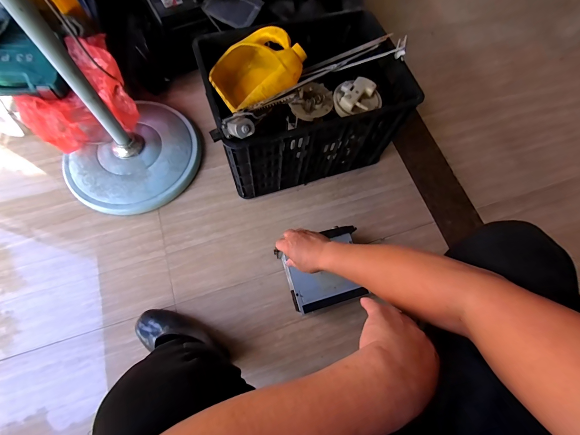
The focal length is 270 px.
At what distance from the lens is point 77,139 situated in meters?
0.81

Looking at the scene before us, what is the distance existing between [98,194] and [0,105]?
0.40 meters

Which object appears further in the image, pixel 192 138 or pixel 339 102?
pixel 192 138

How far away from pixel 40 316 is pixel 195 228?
1.464 ft

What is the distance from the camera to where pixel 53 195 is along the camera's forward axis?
833mm

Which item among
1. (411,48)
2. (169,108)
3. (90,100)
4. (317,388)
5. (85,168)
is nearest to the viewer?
(317,388)

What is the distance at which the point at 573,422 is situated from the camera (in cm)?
19.0

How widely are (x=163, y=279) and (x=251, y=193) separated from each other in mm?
342

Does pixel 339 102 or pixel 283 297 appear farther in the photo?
pixel 283 297

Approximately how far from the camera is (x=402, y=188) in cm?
88.1

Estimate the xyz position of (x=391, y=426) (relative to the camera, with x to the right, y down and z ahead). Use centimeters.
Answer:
(7.7, 15.8, 20.4)

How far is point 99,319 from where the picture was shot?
707mm

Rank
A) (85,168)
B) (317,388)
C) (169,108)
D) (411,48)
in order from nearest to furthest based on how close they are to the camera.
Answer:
(317,388)
(85,168)
(169,108)
(411,48)

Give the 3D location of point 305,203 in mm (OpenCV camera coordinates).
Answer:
(48, -44, 836)

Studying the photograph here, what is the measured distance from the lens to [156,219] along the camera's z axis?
791 mm

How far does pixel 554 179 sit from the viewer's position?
93.7 cm

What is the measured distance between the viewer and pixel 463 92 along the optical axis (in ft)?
3.54

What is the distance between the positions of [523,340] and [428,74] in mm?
1098

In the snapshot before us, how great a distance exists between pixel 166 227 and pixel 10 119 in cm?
59.1

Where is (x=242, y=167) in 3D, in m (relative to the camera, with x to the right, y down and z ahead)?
(-0.116, -0.124, 0.660)

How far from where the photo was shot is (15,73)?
74.6cm

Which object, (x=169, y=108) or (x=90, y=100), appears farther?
(x=169, y=108)

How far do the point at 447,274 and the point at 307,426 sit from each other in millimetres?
217
